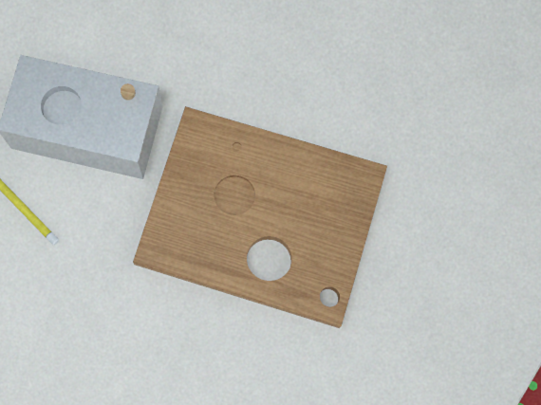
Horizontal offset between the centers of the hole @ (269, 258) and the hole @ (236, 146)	4.3 inches
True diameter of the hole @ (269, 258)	1.6 inches
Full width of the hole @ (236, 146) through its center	0.3 inches
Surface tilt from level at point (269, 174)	0 deg
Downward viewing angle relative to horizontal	76 deg
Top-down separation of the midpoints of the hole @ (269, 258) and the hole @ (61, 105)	9.0 inches
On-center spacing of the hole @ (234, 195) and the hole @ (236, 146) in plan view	1.8 inches
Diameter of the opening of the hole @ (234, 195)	1.5 inches
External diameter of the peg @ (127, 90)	0.5 inches
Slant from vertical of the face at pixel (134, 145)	90 deg
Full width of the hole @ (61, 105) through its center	1.4 inches
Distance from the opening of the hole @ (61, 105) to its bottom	0.5 inches
